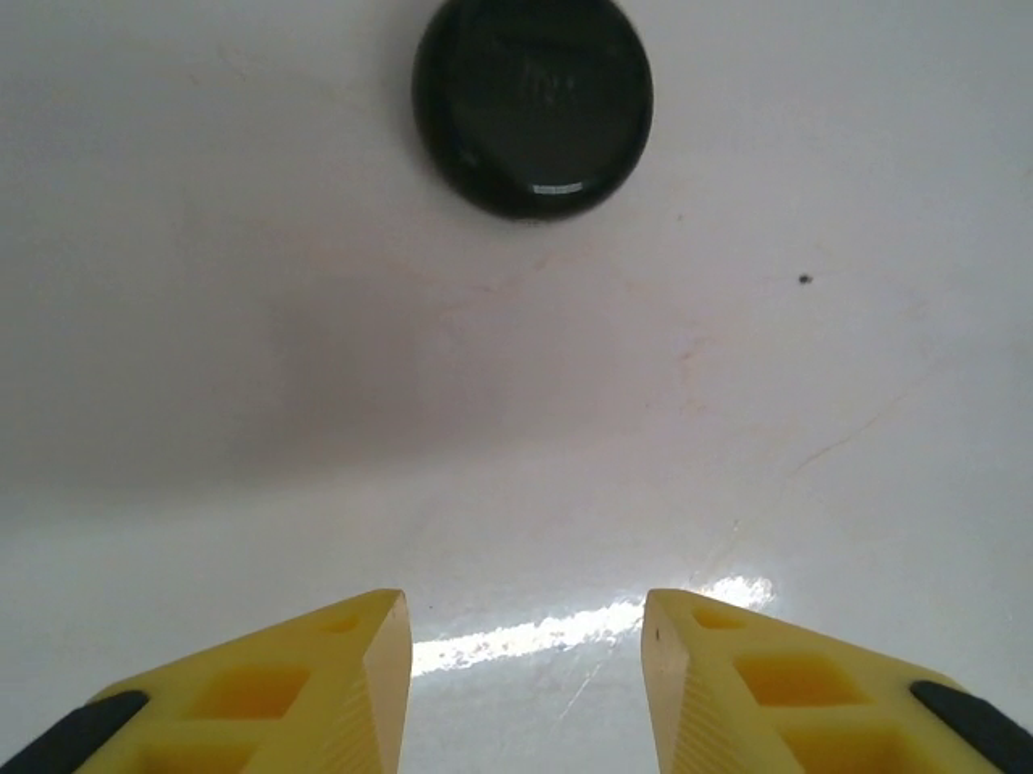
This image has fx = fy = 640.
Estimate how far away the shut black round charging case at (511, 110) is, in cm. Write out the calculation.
Actual size ≈ 4.9 cm
Opposite edges: (414, 110), (652, 110)
Size in the image = 652 − 414 = 238 px
Depth = focal length × actual size ÷ size in the image = 640 × 4.9 ÷ 238 = 13.2 cm
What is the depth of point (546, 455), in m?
0.148
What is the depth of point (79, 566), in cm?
12.5
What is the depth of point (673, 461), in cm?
15.6
